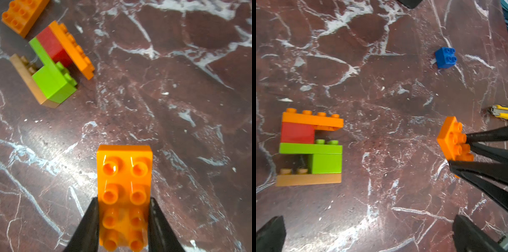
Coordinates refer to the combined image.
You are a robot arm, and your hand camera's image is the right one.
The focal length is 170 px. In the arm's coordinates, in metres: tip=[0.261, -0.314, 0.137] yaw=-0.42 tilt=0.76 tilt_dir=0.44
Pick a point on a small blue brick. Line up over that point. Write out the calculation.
Small blue brick: pixel (445, 56)
Where the gripper would land: (318, 185)
Gap right in the picture ≈ 0.229 m
Gap up in the picture ≈ 0.182 m
Picture right, in the arm's axes = (cos(yaw), sin(yaw)) = (cos(-0.42), sin(-0.42)) = (0.913, -0.408)
Picture up, in the arm's axes = (-sin(yaw), cos(yaw)) = (0.408, 0.913)
Move = gap right × picture right + gap up × picture up = 0.229 × (0.913, -0.408) + 0.182 × (0.408, 0.913) = (0.283, 0.073) m
New position = tip + move = (0.261, -0.314) + (0.283, 0.073) = (0.544, -0.241) m
Distance to move = √(0.283² + 0.073²) = 0.292 m
Lined up before moving (within 0.02 m)? 0.292 ≥ 0.02, so no
